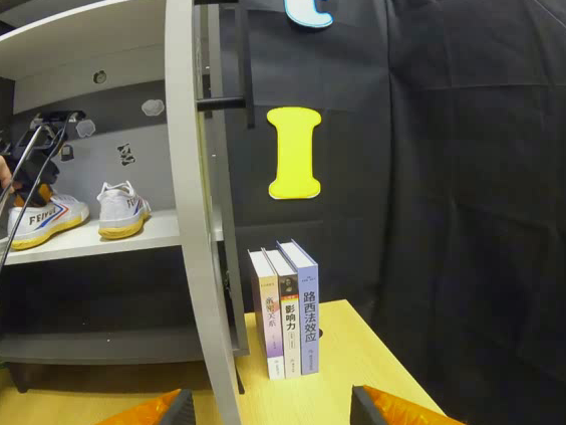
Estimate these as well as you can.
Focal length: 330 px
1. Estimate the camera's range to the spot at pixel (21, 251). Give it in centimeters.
Roughly 37.8 centimeters.
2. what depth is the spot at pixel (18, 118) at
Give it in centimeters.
55.5 centimeters from the camera.
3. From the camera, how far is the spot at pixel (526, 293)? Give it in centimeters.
Roughly 55.8 centimeters from the viewpoint.
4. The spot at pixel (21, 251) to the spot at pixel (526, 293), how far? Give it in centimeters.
approx 100.3 centimeters
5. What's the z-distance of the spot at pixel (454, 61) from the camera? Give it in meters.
0.700 meters from the camera.
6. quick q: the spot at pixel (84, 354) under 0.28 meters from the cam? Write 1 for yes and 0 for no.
0
